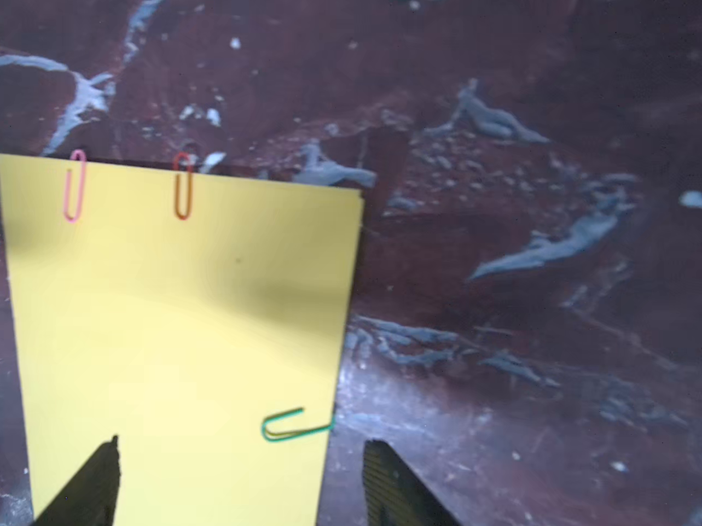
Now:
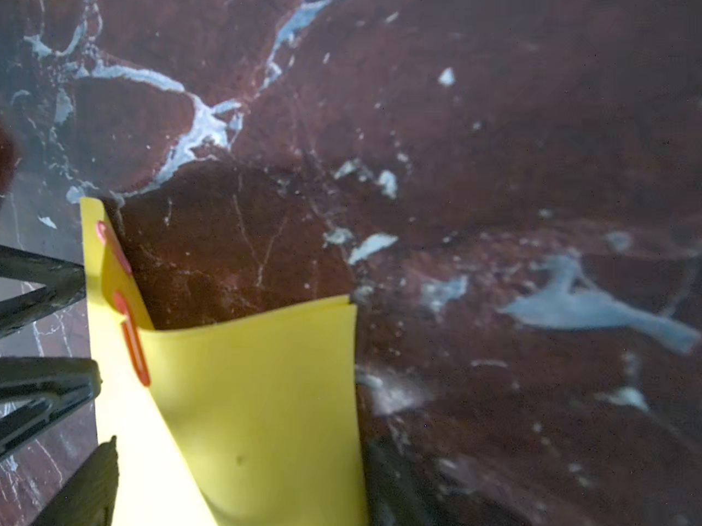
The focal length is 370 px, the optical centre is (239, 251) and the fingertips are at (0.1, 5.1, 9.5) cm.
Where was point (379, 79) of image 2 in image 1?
[199, 48]
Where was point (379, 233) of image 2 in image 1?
[214, 152]
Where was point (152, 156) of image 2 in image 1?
[45, 126]
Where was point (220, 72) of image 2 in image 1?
[93, 53]
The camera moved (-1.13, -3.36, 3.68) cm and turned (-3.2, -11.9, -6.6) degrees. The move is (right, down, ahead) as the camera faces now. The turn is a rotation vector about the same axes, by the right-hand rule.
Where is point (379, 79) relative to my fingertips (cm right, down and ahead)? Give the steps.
Match in image 1: (199, 48)
Lens distortion: small
Corrected for the turn = (199, 48) rotated by (3.2, 11.9, 6.6) degrees = (302, 20)
Parallax in x = 302 - 379 = -77 px
Pixels from centre = 302 - 239 = 63 px
Depth = (focal length * move right - pixels from centre * move ahead) / parallax = (370 * (-1.13) - 63 * 3.68) / (-77) = (-418.1 - 231.84) / (-77) = -649.94 / (-77) = 8.4 cm
Right of the camera ≈ 3.2 cm
Down from the camera ≈ -3.7 cm
From the fingertips = (right, down, depth) - fingertips = (3.2, -3.7, 8.4) - (0.1, 5.1, 9.5) = (3.1, -8.8, -1.1) cm
Between the fingers? no
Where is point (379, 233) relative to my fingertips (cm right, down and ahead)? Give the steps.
Match in image 1: (214, 152)
Lens distortion: small, but non-square pixels can throw off triangulation
Estimated depth ≈ 8.6 cm
Right of the camera = (x - centre x) * depth / focal length = (379 - 239) * 8.6 / 370 = 3.3 cm
Down from the camera = (y - centre y) * depth / focal length = (233 - 251) * 8.6 / 370 = -0.4 cm
From the fingertips = (right, down, depth) - fingertips = (3.3, -0.4, 8.6) - (0.1, 5.1, 9.5) = (3.2, -5.5, -0.9) cm
Between the fingers? no
